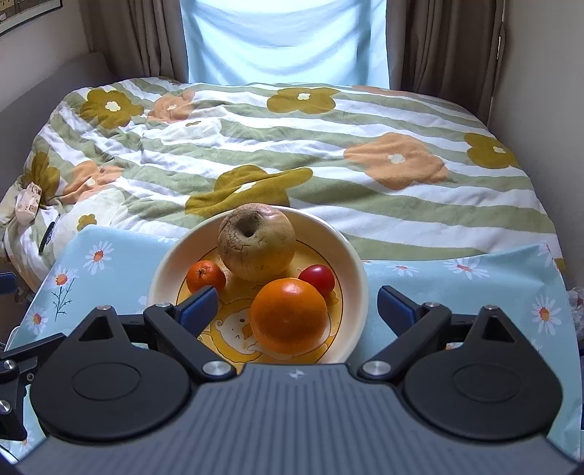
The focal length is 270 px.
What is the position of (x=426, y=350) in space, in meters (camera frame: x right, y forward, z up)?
(0.039, 0.068, -0.037)

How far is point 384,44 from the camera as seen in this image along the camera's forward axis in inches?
42.98

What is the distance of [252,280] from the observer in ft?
0.762

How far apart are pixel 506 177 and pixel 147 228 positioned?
955 millimetres

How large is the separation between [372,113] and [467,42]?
68.9 centimetres

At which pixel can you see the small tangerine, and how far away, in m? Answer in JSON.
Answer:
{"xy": [206, 276], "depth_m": 0.235}

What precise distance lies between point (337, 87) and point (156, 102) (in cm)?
82.9

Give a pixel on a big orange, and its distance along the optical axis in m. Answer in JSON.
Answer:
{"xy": [288, 314], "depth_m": 0.187}

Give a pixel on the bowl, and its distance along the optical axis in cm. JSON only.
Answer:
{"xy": [350, 256], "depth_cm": 24.2}

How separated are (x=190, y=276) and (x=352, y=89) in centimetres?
103.7

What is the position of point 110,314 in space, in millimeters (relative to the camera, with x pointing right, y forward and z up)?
(-65, 75, -31)

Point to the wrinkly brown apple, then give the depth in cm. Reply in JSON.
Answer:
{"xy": [257, 240], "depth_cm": 22.2}

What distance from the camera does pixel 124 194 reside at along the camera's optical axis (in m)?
0.679

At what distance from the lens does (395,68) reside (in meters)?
1.097

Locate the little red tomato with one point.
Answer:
(317,279)

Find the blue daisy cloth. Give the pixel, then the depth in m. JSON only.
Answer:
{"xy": [456, 266], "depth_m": 0.279}

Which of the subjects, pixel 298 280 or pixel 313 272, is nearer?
pixel 298 280

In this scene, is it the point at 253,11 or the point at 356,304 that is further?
the point at 253,11

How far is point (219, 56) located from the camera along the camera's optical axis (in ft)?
4.176

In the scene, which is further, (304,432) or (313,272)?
(313,272)

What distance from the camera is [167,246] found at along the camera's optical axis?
30.5 centimetres

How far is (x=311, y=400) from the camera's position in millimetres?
47

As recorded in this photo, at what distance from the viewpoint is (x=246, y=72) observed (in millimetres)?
1321
